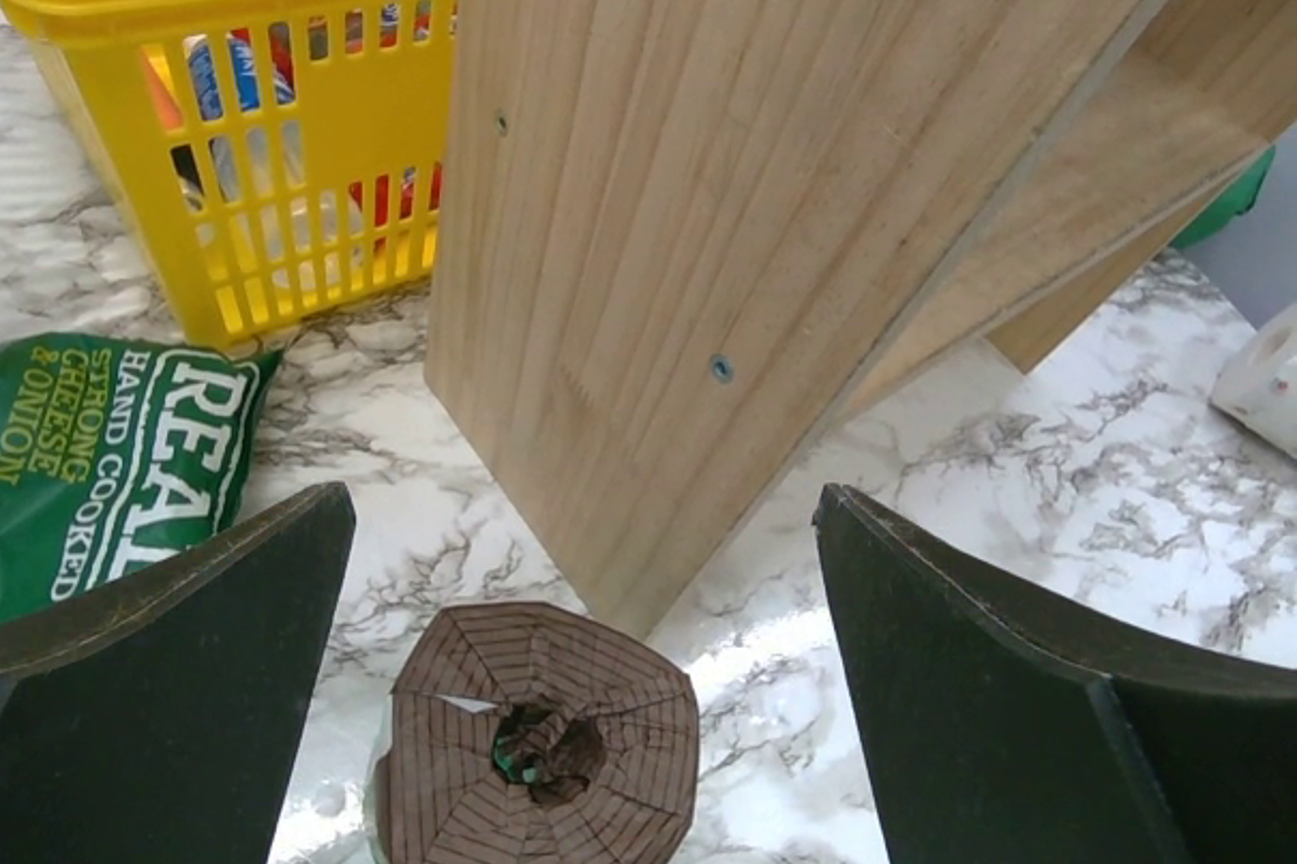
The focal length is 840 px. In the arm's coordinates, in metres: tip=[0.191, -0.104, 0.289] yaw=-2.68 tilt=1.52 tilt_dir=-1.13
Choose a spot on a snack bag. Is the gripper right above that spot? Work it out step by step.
Snack bag: at (84, 455)
Going straight down, the gripper lands at: (483, 749)
Offset right in the picture ~ -0.188 m
Offset up in the picture ~ 0.136 m
Picture right, in the arm's axes = (cos(yaw), sin(yaw)) = (cos(-2.68), sin(-2.68)) = (-0.895, -0.445)
Picture up, in the arm's axes = (-sin(yaw), cos(yaw)) = (0.445, -0.895)
Move = offset right * picture right + offset up * picture up = -0.188 * (-0.895, -0.445) + 0.136 * (0.445, -0.895) = (0.229, -0.038) m
Goal = tip + move = (0.191, -0.104) + (0.229, -0.038) = (0.420, -0.142) m
Length of the move = sqrt(0.229**2 + (-0.038)**2) = 0.232 m
Lined up (within 0.02 m)? 0.232 >= 0.02, so no
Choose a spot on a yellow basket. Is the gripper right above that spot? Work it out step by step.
Yellow basket: at (290, 206)
Going straight down, the gripper lands at: (483, 749)
Offset right in the picture ~ -0.114 m
Offset up in the picture ~ 0.239 m
Picture right, in the arm's axes = (cos(yaw), sin(yaw)) = (cos(-2.68), sin(-2.68)) = (-0.895, -0.445)
Picture up, in the arm's axes = (-sin(yaw), cos(yaw)) = (0.445, -0.895)
Move = offset right * picture right + offset up * picture up = -0.114 * (-0.895, -0.445) + 0.239 * (0.445, -0.895) = (0.208, -0.163) m
Goal = tip + move = (0.191, -0.104) + (0.208, -0.163) = (0.399, -0.267) m
Length of the move = sqrt(0.208**2 + (-0.163)**2) = 0.264 m
Lined up (within 0.02 m)? 0.264 >= 0.02, so no
